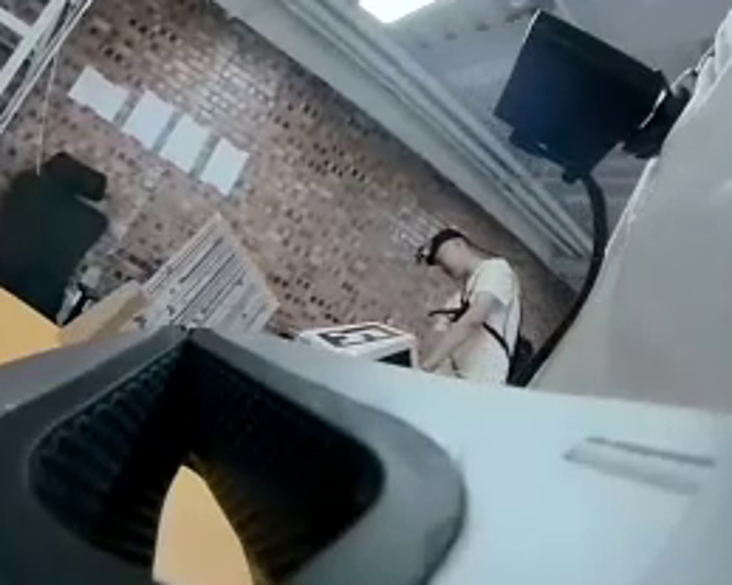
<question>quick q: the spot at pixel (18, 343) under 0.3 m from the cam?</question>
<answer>No.</answer>
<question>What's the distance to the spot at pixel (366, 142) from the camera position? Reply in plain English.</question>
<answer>I'd estimate 3.52 m.</answer>
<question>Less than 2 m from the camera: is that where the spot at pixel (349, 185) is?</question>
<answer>No.</answer>
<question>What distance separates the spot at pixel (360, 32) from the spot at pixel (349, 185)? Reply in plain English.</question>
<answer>That's roughly 1.24 m.</answer>
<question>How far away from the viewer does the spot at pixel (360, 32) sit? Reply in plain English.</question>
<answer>Looks like 2.72 m.</answer>
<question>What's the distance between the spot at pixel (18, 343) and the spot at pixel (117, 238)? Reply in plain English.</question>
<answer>2.09 m</answer>
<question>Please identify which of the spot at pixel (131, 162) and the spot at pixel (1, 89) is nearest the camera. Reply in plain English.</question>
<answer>The spot at pixel (1, 89) is closer.</answer>
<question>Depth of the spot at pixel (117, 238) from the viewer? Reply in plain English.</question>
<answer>Roughly 2.47 m.</answer>
